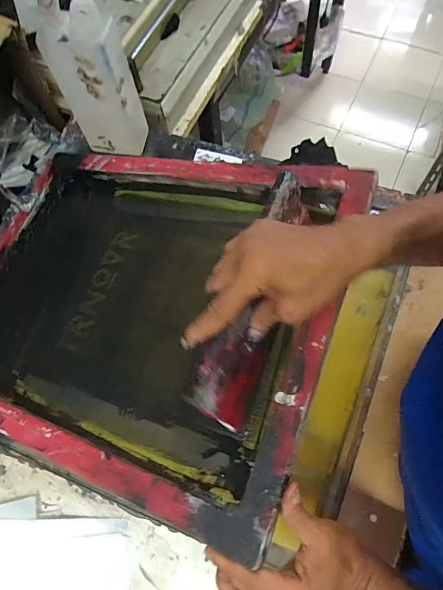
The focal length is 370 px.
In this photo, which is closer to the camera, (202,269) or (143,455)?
(143,455)

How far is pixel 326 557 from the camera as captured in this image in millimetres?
303

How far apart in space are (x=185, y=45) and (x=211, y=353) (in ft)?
2.41

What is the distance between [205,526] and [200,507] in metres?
0.02

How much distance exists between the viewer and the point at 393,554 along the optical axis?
1.379 feet

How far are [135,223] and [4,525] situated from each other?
1.404ft

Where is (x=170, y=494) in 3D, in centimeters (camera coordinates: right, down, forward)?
(-4.7, 18.3, 33.0)

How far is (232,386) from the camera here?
12.61 inches

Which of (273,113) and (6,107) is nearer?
(6,107)

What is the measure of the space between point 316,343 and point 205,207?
0.837 feet

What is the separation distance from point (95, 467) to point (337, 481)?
0.30 m

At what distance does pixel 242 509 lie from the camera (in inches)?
12.07

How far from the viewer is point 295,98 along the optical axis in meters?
1.65

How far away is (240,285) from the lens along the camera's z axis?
282 millimetres

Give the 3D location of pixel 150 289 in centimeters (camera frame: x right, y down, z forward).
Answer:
(-9.1, -0.6, 48.4)

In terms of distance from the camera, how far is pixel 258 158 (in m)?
0.64

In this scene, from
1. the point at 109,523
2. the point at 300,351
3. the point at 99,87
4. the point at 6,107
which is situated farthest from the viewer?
the point at 6,107

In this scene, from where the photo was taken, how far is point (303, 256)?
0.28 metres

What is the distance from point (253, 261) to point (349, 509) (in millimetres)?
358

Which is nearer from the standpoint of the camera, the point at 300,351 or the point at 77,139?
the point at 300,351

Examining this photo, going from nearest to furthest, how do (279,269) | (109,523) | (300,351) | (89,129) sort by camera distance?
1. (279,269)
2. (300,351)
3. (109,523)
4. (89,129)

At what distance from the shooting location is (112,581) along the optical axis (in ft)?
1.41

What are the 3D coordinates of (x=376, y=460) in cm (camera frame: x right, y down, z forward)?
(19.9, 21.2, 46.4)
